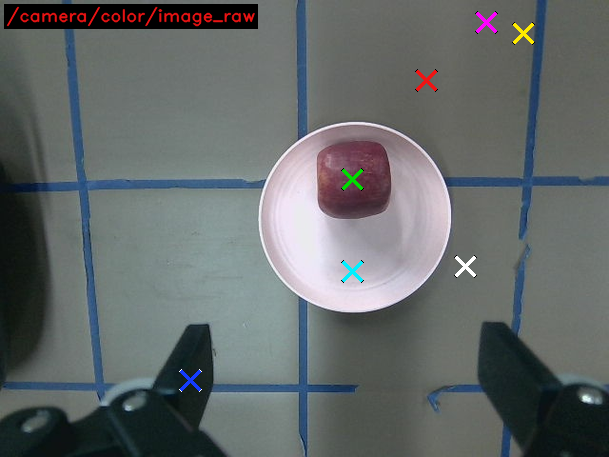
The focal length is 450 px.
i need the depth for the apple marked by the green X 395 mm
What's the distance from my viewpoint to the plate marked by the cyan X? 486 mm
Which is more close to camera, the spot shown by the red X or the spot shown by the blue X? the spot shown by the blue X
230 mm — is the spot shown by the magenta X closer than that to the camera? no
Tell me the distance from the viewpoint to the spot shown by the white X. 489 mm
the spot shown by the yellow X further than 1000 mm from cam no
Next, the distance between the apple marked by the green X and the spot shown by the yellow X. 240 mm
